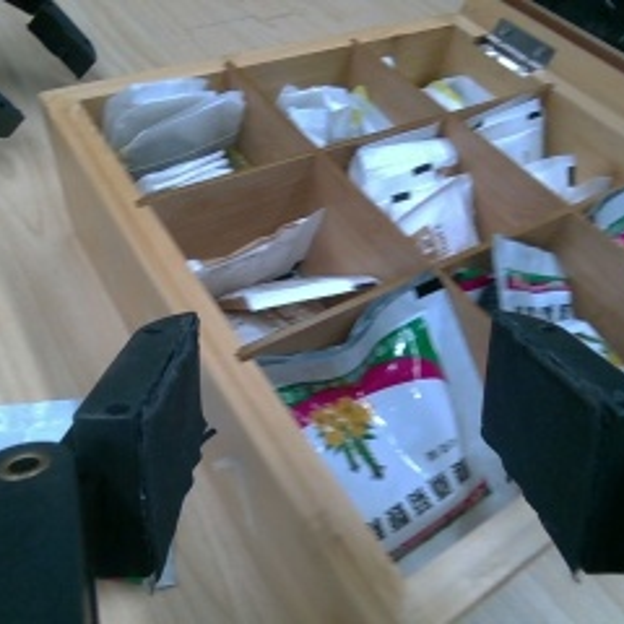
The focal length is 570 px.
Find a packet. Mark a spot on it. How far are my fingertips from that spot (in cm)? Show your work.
Where the fingertips would meet: at (340, 345), depth: about 11.2 cm
Packet: at (383, 396), depth: about 16.9 cm
Ahead = object depth - fingertip depth = 16.9 - 11.2 = 5.7 cm
Right of the fingertips: about 1.7 cm
Down from the fingertips: about 1.9 cm
Straight-line distance = sqrt(ahead^2 + right^2 + down^2) = sqrt(5.7^2 + 1.7^2 + 1.9^2) = 6.2 cm
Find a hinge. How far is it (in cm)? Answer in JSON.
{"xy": [508, 45], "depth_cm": 29.5}
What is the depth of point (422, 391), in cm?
17.1
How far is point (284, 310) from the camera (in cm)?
21.3
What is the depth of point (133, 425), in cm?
6.8
